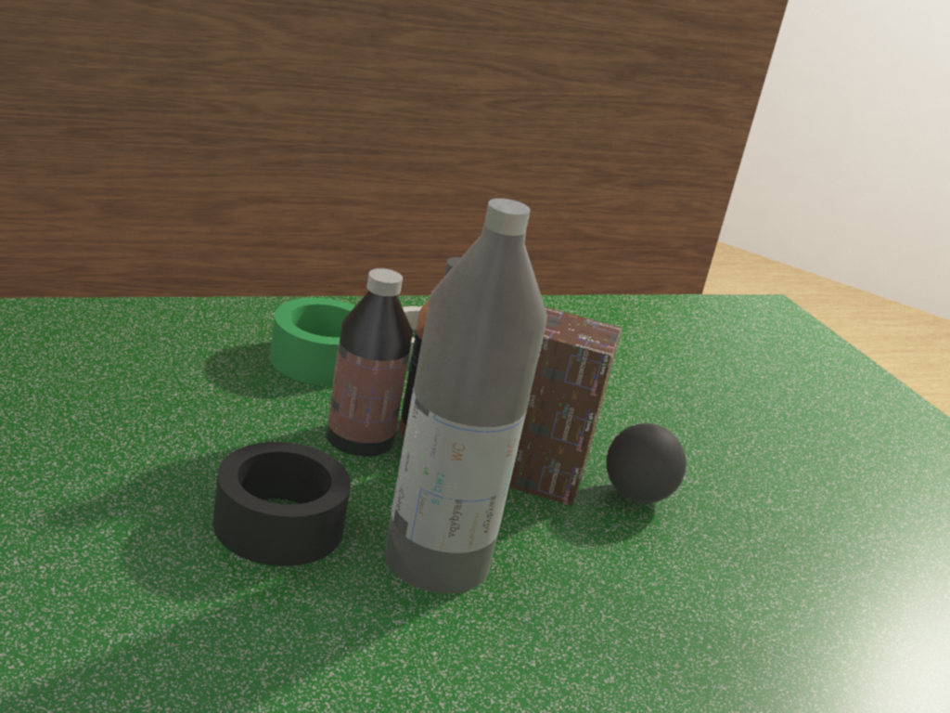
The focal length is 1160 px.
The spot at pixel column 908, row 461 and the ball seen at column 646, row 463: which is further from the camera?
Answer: spot at pixel column 908, row 461
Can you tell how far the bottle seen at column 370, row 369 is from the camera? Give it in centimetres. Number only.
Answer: 103.2
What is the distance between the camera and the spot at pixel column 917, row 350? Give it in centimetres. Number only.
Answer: 377.2
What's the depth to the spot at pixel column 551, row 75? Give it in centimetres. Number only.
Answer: 155.7
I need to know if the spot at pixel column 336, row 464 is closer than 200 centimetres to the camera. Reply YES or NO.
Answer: YES.
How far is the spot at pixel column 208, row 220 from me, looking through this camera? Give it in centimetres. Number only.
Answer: 147.0
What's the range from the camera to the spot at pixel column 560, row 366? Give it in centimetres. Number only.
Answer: 100.9
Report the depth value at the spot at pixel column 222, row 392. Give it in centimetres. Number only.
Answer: 113.1
